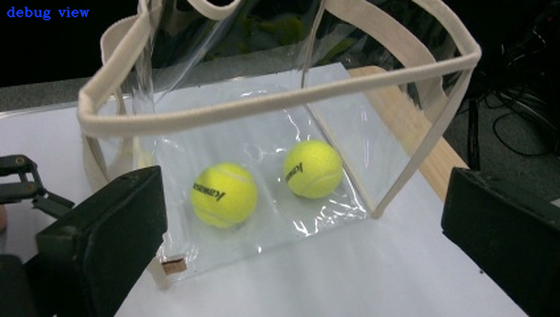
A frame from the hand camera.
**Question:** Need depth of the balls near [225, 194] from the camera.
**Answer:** I'd say 26.9 cm.

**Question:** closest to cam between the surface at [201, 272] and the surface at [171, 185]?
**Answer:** The surface at [201, 272], it seems.

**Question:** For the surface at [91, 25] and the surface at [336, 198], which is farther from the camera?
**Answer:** the surface at [91, 25]

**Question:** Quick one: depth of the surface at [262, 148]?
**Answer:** Maybe 38.1 cm.

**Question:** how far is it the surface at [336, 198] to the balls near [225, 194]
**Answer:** Around 14.4 cm.

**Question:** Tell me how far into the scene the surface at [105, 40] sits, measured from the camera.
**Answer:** 20.0 cm or so.

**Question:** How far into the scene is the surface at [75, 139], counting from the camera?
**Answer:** Depth: 35.4 cm.

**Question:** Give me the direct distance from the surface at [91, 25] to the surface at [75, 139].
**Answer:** It comes to 96.9 cm.

